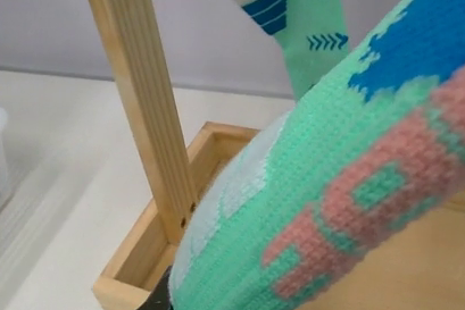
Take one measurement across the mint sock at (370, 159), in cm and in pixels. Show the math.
True span ≈ 2.3 cm
Endpoints: (307, 94), (422, 213)
Span in pixels = √((422 − 307)² + (213 − 94)²) = 165 px
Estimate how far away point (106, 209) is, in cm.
51.4
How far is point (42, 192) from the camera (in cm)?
55.2
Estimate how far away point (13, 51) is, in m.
0.791
